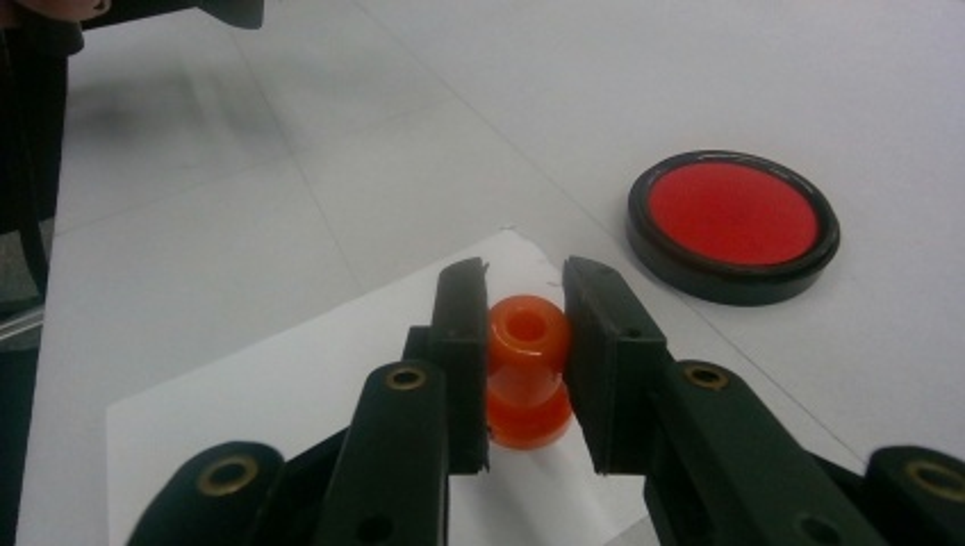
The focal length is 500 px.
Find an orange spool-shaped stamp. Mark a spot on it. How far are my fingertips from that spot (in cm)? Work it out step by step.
Where the fingertips would meet: at (520, 301), depth ≈ 11.2 cm
Orange spool-shaped stamp: at (526, 401), depth ≈ 9.6 cm
Ahead = object depth − fingertip depth = 9.6 − 11.2 = -1.6 cm
Right of the fingertips ≈ 0.0 cm
Down from the fingertips ≈ 1.9 cm
Total distance = √(ahead² + right² + down²) = √((-1.6)² + 0.0² + 1.9²) = 2.5 cm
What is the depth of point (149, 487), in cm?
13.5
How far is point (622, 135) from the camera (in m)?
0.23
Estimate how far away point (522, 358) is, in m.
0.09
